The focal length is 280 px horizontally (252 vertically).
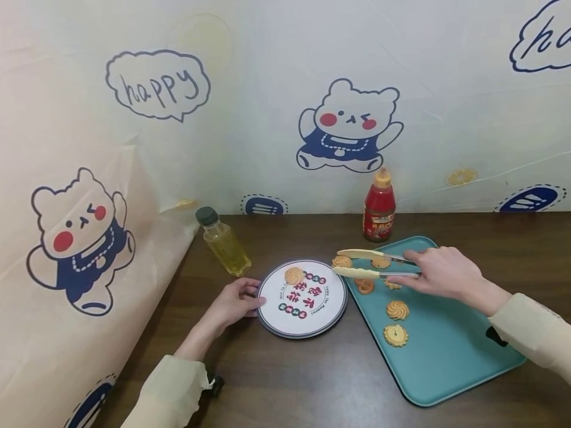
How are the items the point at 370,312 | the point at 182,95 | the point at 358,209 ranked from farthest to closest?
the point at 358,209 → the point at 370,312 → the point at 182,95

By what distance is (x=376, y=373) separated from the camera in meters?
0.430

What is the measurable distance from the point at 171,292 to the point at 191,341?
23.9cm

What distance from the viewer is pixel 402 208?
65.8 centimetres

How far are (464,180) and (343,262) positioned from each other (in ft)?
1.069

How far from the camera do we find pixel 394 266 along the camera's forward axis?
0.557 m

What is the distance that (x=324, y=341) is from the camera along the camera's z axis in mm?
492

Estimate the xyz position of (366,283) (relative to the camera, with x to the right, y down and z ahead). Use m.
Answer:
(0.163, 0.156, 0.545)

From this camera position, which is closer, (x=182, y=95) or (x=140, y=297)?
(x=182, y=95)

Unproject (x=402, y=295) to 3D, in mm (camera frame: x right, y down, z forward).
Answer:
(225, 175, 514)

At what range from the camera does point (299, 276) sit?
589 mm

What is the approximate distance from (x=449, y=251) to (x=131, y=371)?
0.590 meters

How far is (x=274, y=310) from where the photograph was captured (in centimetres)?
55.0

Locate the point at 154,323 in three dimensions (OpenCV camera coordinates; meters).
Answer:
(-0.250, 0.235, 0.584)

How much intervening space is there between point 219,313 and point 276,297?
13.5 cm

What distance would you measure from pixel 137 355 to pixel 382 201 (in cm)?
55.3

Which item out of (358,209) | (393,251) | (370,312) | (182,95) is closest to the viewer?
(182,95)

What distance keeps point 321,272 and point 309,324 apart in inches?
4.72

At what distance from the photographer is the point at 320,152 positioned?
54.6 centimetres

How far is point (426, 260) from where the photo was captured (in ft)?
1.378

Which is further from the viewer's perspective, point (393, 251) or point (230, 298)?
point (393, 251)

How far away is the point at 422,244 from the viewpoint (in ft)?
1.881

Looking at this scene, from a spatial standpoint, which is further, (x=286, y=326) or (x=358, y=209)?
(x=358, y=209)
